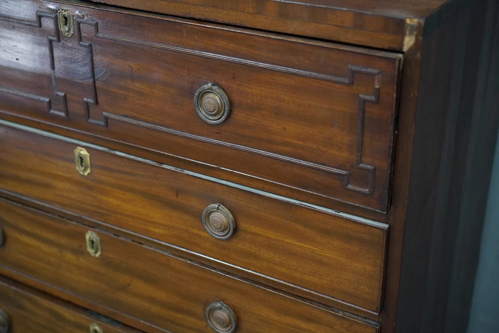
how wide the brass hardware seen at [212, 103] is (cm)? Round it.

6

Estimate the distance between the camera and the brass hardware seen at [212, 103]. Use cm. Round it.

129

